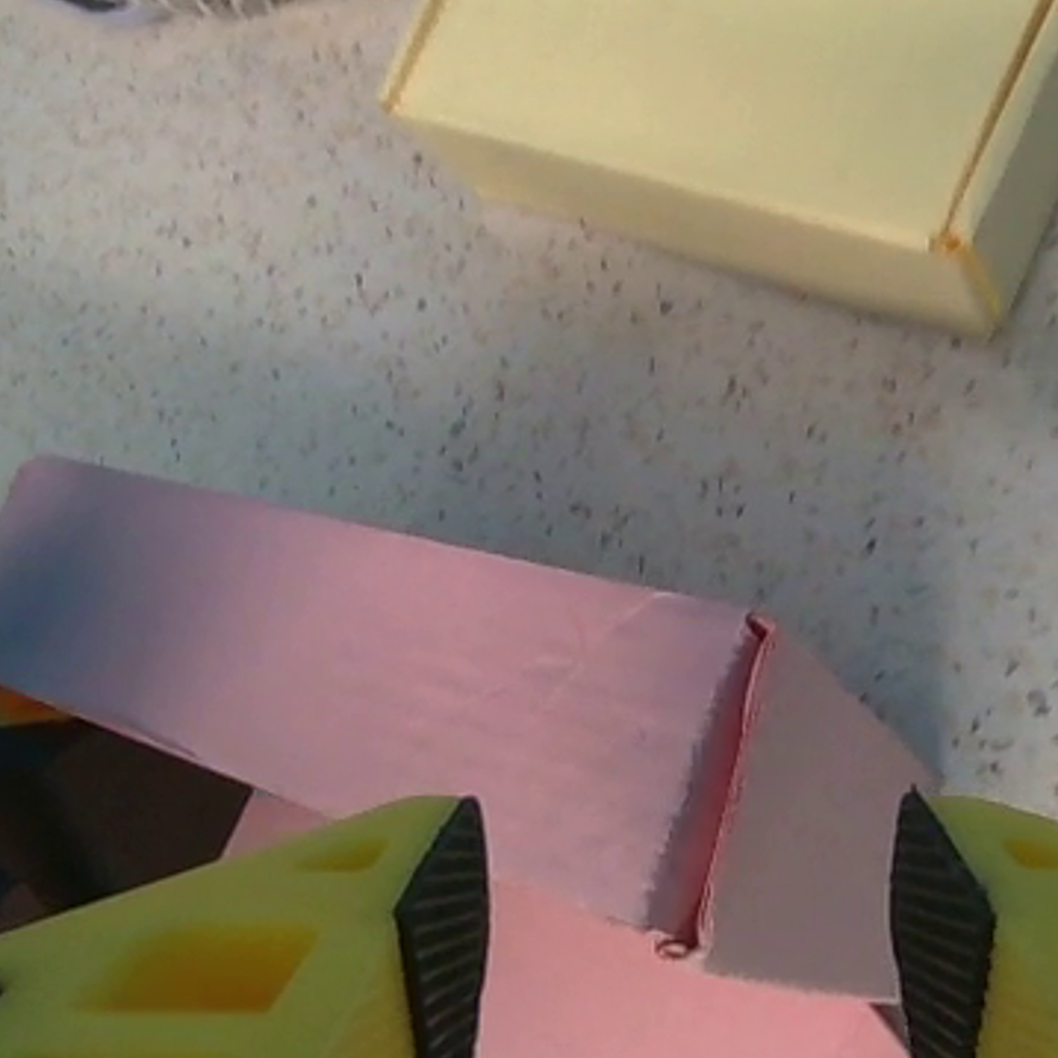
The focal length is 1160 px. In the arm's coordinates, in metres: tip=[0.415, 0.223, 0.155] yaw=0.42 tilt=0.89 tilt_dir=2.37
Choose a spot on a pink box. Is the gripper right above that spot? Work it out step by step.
Pink box: at (679, 773)
Where the gripper would land: (998, 846)
Gap right in the image ≈ -0.018 m
Gap up in the image ≈ 0.009 m
Image right, in the arm's axes = (cos(yaw), sin(yaw)) = (cos(0.42), sin(0.42)) = (0.913, 0.408)
Image up, in the arm's axes = (-sin(yaw), cos(yaw)) = (-0.408, 0.913)
Move = gap right · image right + gap up · image up = -0.018 · (0.913, 0.408) + 0.009 · (-0.408, 0.913) = (-0.020, 0.001) m
Target = tip + move = (0.415, 0.223) + (-0.020, 0.001) = (0.395, 0.224) m
Distance to move = √((-0.020)² + 0.001²) = 0.02002 m
Lined up (within 0.02 m)? 0.02002 ≥ 0.02, so no
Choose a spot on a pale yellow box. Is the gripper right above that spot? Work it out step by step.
Pale yellow box: at (776, 13)
Where the gripper would land: (998, 846)
Gap right in the image ≈ -0.019 m
Gap up in the image ≈ 0.158 m
Image right, in the arm's axes = (cos(yaw), sin(yaw)) = (cos(0.42), sin(0.42)) = (0.913, 0.408)
Image up, in the arm's axes = (-sin(yaw), cos(yaw)) = (-0.408, 0.913)
Move = gap right · image right + gap up · image up = -0.019 · (0.913, 0.408) + 0.158 · (-0.408, 0.913) = (-0.082, 0.137) m
Target = tip + move = (0.415, 0.223) + (-0.082, 0.137) = (0.333, 0.360) m
Distance to move = √((-0.082)² + 0.137²) = 0.160 m
Lined up (within 0.02 m)? 0.160 ≥ 0.02, so no
